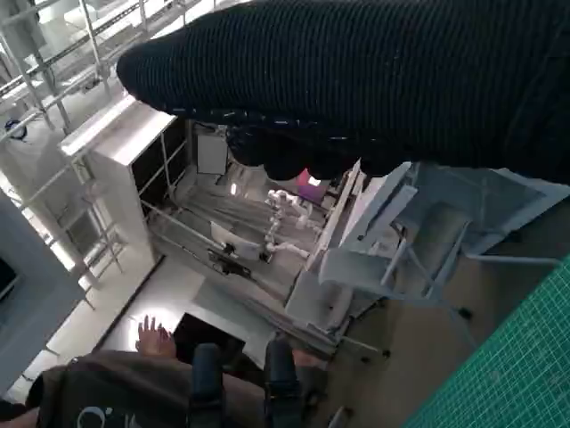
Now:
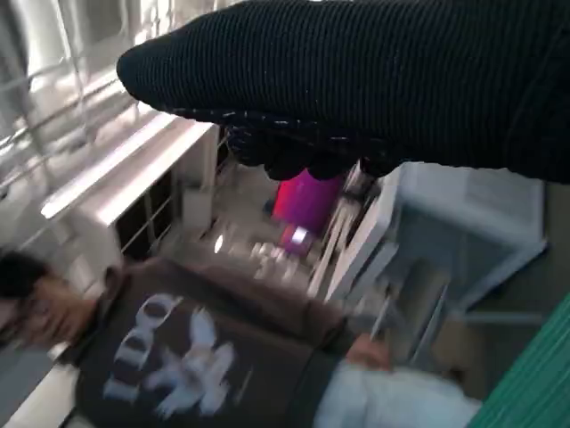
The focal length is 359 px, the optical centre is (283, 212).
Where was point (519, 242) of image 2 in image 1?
[543, 186]
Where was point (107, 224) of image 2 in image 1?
[123, 166]
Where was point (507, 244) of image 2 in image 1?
[530, 188]
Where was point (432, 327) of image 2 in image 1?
[447, 267]
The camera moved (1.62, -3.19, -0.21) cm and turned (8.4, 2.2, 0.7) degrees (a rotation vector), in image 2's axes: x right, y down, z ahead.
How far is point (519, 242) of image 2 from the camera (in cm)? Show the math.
Same point in image 1: (543, 186)
Lens distortion: small
Corrected for the turn = (543, 186) rotated by (-8.4, -2.2, -0.7) degrees = (522, 236)
Parallax in y = 236 - 242 = -6 px, too small to triangulate
Depth by eye ≈ 161.7 cm
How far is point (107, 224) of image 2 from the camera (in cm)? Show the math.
Same point in image 1: (123, 166)
Lens distortion: small
Corrected for the turn = (123, 166) rotated by (-8.4, -2.2, -0.7) degrees = (107, 221)
Parallax in y = 221 - 224 = -3 px, too small to triangulate
Depth by eye ≈ 290.3 cm
